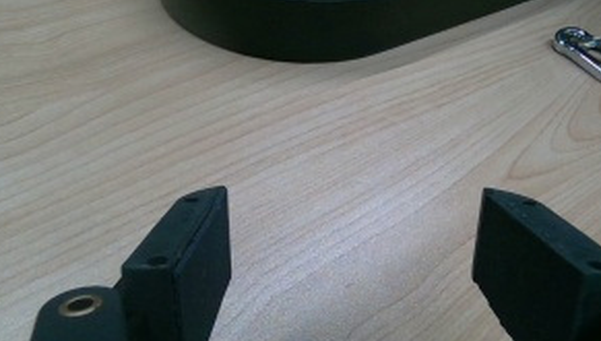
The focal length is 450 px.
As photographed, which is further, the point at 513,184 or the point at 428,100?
the point at 428,100

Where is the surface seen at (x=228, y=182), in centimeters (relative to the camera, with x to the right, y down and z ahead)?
(-2.6, 0.5, 16.1)

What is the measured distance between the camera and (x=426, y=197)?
16.4 cm

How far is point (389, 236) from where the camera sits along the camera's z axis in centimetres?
15.0

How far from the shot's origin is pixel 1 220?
5.60 inches

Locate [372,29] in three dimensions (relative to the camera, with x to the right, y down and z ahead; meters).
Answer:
(0.034, -0.066, 0.216)

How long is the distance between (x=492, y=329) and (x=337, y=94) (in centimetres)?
11.6

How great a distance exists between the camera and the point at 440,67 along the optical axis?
8.81 inches

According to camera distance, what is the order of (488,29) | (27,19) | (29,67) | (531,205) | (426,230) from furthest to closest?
1. (488,29)
2. (27,19)
3. (29,67)
4. (426,230)
5. (531,205)

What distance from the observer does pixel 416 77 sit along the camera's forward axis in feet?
0.707

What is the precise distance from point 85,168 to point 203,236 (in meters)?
0.099

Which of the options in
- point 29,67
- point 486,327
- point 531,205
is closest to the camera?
point 531,205

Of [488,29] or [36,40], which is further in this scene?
[488,29]

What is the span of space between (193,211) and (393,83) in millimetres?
147

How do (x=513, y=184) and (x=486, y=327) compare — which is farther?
(x=513, y=184)

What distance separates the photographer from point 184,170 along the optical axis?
16.3 cm

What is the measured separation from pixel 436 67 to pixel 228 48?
10.2 centimetres

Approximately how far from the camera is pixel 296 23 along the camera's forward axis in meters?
0.201

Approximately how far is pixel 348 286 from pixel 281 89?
0.098 meters

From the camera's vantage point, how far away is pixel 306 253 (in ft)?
0.469

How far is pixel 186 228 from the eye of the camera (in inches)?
3.17

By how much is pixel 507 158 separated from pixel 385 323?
94mm

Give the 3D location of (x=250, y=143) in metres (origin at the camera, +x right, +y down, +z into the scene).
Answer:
(-0.019, -0.010, 0.175)
